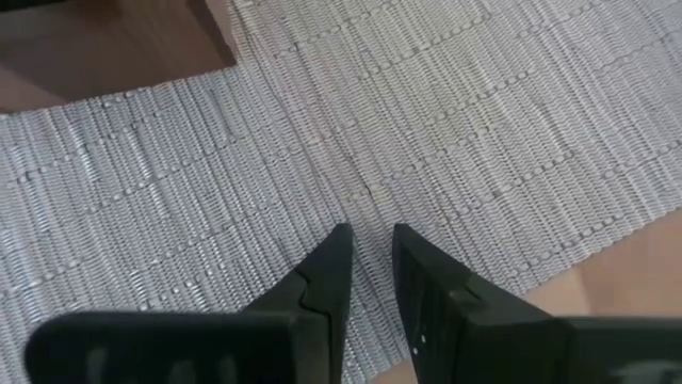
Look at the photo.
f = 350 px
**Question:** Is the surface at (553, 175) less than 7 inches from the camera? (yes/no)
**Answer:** yes

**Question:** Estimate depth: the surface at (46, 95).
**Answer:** 4.4 inches

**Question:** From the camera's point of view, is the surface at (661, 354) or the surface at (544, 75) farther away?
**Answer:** the surface at (544, 75)

